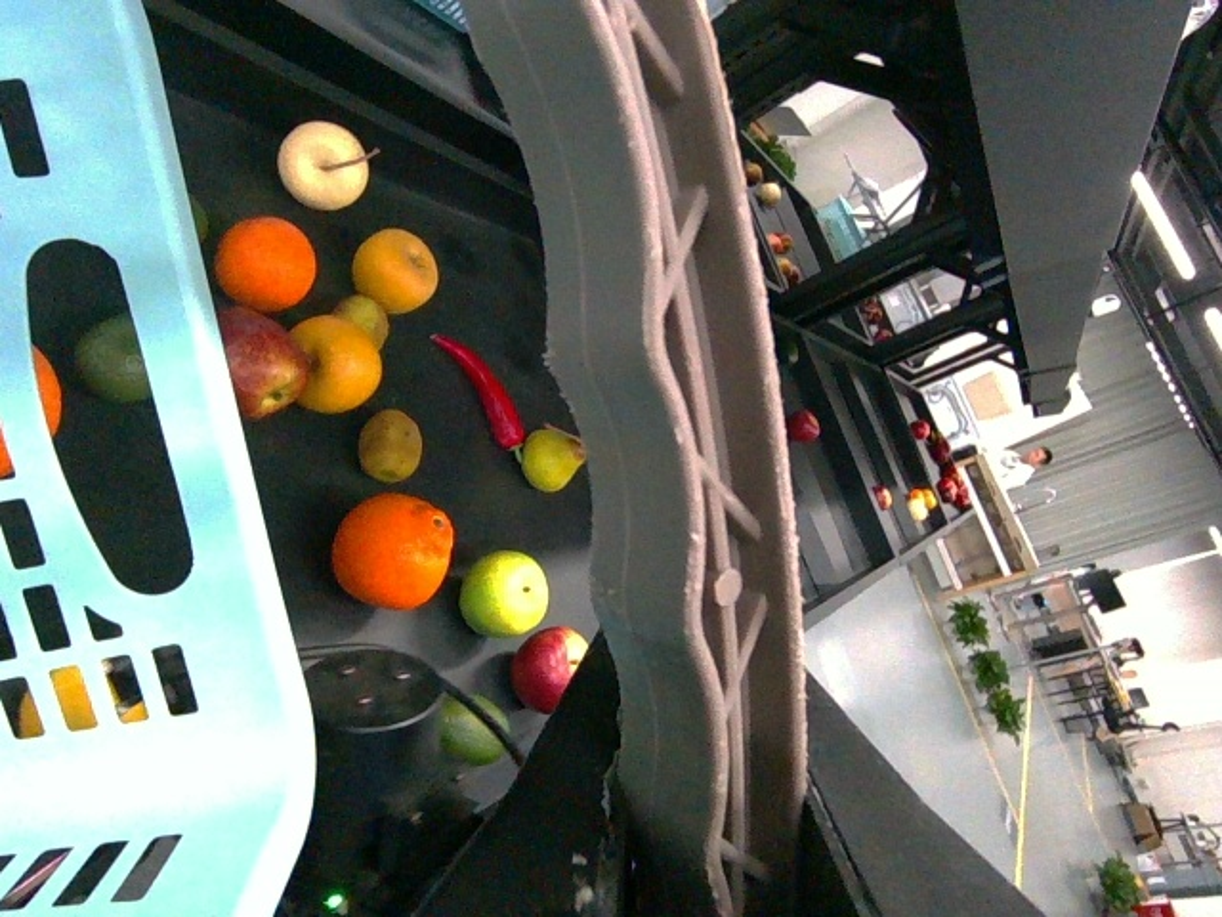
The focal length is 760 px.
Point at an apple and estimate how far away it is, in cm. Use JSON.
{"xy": [545, 663], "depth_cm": 68.6}
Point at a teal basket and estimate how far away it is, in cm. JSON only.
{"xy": [163, 807], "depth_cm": 21.7}
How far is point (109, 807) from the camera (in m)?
0.224
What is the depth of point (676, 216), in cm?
6.3
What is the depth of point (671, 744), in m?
0.061
